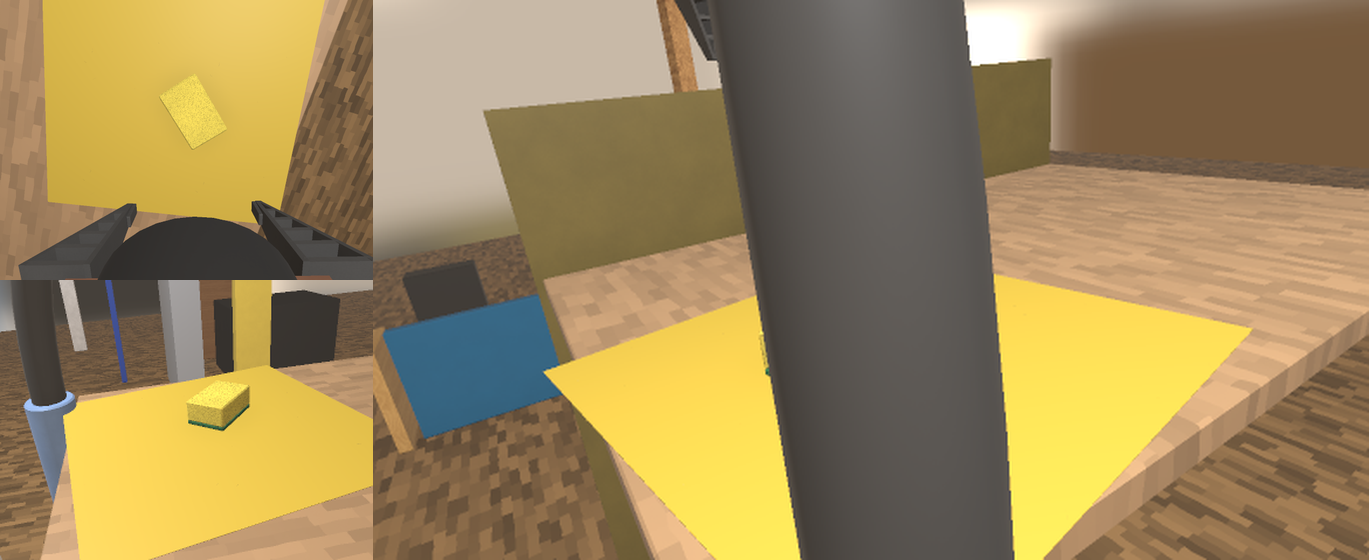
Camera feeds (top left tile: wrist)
<question>please estimate depth for the sponge located at 193,111
(Unit: centimeters) Just the number.</question>
<answer>34.4</answer>
<question>please estimate depth for the spot at pixel 260,168
(Unit: centimeters) Just the number.</question>
<answer>40.2</answer>
<question>please estimate depth for the spot at pixel 91,127
(Unit: centimeters) Just the number.</question>
<answer>39.1</answer>
<question>please estimate depth for the spot at pixel 112,39
(Unit: centimeters) Just the number.</question>
<answer>36.0</answer>
<question>please estimate depth for the spot at pixel 242,78
(Unit: centimeters) Just the number.</question>
<answer>37.1</answer>
<question>please estimate depth for the spot at pixel 213,101
(Unit: centimeters) Just the number.</question>
<answer>37.9</answer>
